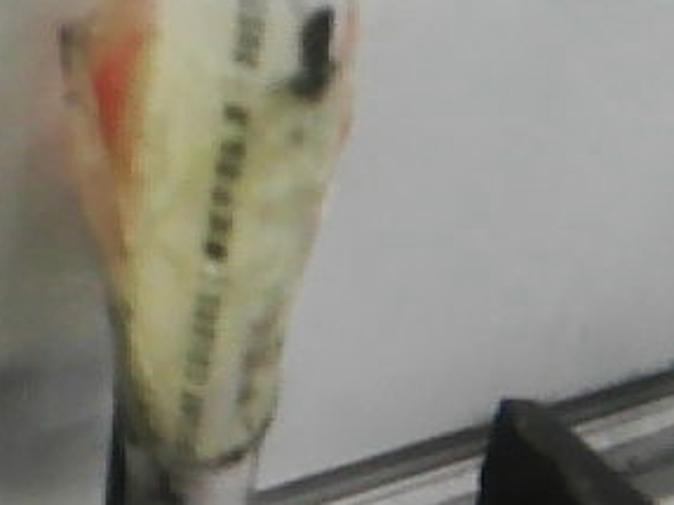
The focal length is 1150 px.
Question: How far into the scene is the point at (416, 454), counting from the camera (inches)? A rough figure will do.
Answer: 7 inches.

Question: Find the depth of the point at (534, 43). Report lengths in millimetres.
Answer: 138 millimetres.

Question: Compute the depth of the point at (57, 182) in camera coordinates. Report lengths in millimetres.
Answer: 113 millimetres.

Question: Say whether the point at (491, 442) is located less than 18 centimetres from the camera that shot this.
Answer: Yes.

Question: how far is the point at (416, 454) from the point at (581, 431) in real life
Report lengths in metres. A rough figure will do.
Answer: 0.03 metres.

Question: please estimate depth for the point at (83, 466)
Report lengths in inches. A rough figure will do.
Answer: 6 inches.

